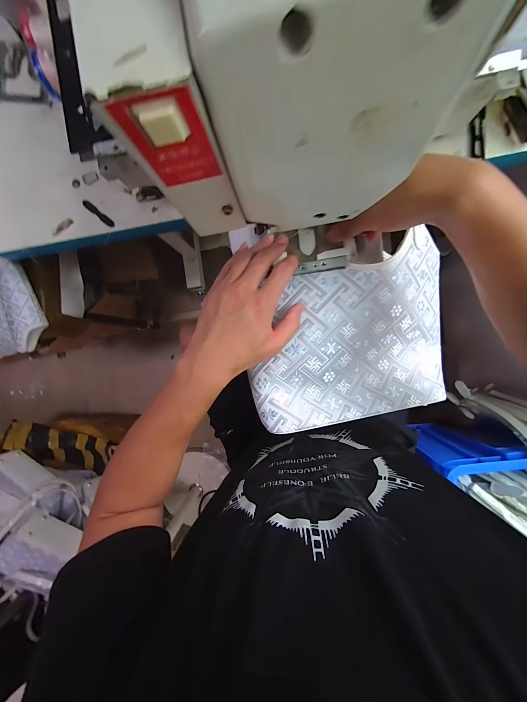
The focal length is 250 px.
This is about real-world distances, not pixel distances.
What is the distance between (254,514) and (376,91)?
30.6cm

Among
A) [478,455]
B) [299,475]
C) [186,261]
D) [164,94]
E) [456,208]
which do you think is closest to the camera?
[164,94]

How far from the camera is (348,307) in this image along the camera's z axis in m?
0.320

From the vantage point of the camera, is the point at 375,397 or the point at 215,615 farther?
the point at 375,397

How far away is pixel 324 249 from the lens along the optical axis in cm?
31.2

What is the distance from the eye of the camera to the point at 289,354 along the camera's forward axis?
330 mm

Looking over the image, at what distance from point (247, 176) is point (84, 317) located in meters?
0.762

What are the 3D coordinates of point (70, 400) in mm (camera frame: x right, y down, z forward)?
(-990, 254, 1302)

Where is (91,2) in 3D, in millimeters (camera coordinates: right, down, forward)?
(-62, -125, 91)

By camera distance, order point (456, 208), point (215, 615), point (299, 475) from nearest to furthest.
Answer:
point (215, 615), point (456, 208), point (299, 475)

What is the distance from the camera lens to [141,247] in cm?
91.1

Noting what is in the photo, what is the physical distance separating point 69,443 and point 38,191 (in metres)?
0.897

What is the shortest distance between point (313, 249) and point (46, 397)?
1.552 metres

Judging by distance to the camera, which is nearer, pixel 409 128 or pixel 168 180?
pixel 409 128

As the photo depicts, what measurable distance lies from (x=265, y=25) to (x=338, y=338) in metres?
0.282

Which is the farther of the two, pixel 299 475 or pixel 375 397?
pixel 375 397

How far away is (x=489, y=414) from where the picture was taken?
1.914ft

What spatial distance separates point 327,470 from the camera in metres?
0.286

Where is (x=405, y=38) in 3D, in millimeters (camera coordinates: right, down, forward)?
(50, -109, 89)

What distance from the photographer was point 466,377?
37.31 inches

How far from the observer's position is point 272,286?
0.269 meters

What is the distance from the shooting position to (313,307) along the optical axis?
0.321 m

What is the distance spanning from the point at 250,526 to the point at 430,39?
0.316m
